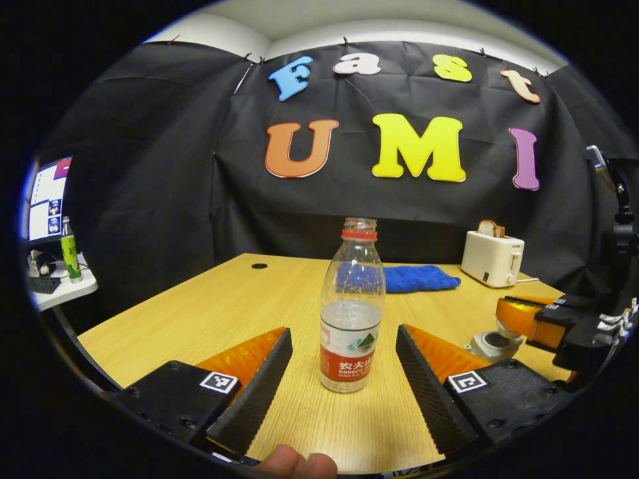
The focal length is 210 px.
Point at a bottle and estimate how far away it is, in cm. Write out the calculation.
Location: (354, 281)
Opposite edges: (321, 303), (382, 307)
Size in the image = sqrt((382 - 321)**2 + (307 - 303)**2) = 61 px
Actual size ~ 5.0 cm
Distance from the camera = focal length * actual size / size in the image = 210 * 5.0 / 61 = 17.2 cm
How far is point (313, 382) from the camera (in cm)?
20.2
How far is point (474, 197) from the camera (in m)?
0.665
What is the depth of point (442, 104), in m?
0.630
